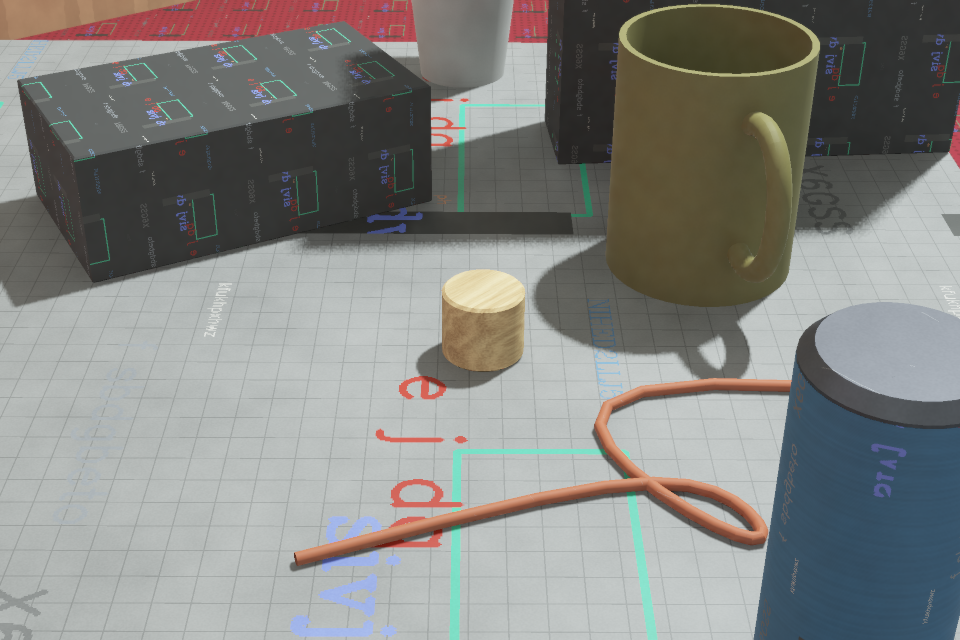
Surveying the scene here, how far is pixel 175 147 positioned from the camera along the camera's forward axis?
0.632 metres

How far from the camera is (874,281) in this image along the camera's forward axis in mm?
651

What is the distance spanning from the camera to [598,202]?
71.5 centimetres

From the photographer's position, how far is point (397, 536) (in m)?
0.496

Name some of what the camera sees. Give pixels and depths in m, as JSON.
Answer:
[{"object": "cylinder", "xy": [483, 320], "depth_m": 0.572}, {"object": "mug", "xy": [708, 152], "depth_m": 0.593}]

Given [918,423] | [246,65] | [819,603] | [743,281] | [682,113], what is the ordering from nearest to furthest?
[918,423], [819,603], [682,113], [743,281], [246,65]

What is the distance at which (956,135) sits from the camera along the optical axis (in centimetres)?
296.1

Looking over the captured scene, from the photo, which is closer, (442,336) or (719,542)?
(719,542)

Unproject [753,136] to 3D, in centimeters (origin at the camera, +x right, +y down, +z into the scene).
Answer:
(11.2, -7.5, 59.0)

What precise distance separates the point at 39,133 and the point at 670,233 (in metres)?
0.293

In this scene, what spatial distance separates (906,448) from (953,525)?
1.17 inches

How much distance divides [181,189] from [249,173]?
32 millimetres

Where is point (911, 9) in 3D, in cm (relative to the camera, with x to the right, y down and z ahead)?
(21.5, -15.5, 72.1)

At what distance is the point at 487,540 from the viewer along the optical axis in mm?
499

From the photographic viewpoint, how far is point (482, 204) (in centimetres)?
71.2

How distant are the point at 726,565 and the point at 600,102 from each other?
313 millimetres

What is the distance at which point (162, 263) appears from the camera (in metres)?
0.656

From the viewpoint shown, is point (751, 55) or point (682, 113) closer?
point (682, 113)
